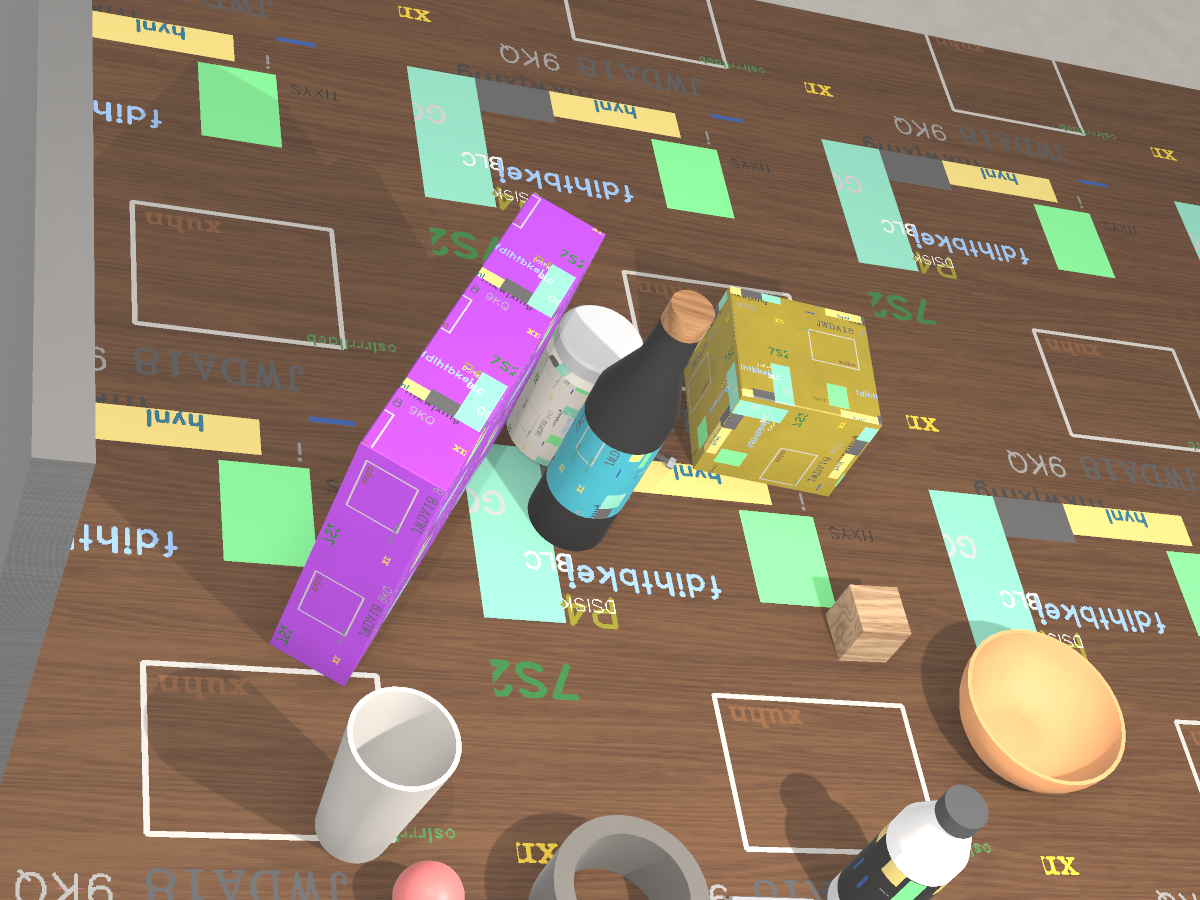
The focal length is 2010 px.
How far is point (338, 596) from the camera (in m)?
1.223
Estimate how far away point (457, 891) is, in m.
1.179
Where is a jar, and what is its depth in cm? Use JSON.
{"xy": [568, 377], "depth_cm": 138.6}
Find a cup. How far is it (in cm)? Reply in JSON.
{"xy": [396, 753], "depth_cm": 120.1}
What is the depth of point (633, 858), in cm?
125.6
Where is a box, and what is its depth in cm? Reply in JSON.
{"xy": [781, 393], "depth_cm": 145.8}
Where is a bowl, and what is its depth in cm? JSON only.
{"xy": [1040, 713], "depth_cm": 147.9}
